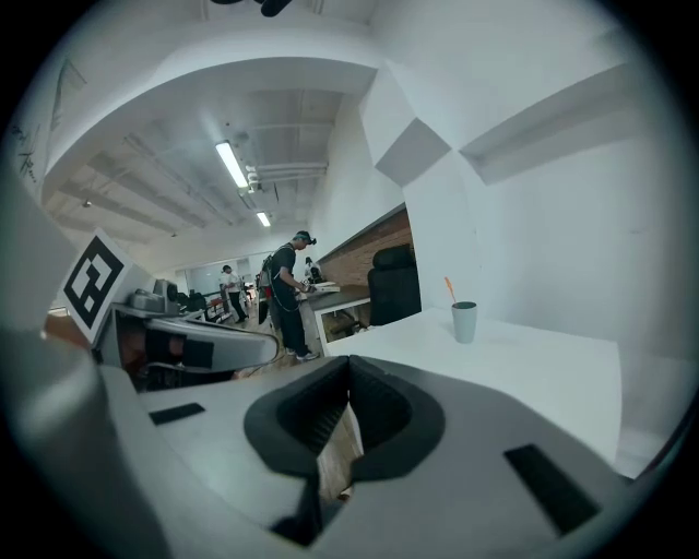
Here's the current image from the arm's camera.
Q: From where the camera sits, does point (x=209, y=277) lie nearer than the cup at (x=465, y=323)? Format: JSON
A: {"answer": false}
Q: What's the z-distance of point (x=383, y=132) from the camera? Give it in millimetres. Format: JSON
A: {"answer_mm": 675}
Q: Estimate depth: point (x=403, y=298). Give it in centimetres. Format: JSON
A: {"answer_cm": 109.0}
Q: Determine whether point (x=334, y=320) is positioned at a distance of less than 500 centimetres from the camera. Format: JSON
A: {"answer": true}
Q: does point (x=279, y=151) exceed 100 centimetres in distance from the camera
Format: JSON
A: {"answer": true}
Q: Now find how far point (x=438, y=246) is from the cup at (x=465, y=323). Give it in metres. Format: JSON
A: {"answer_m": 0.435}
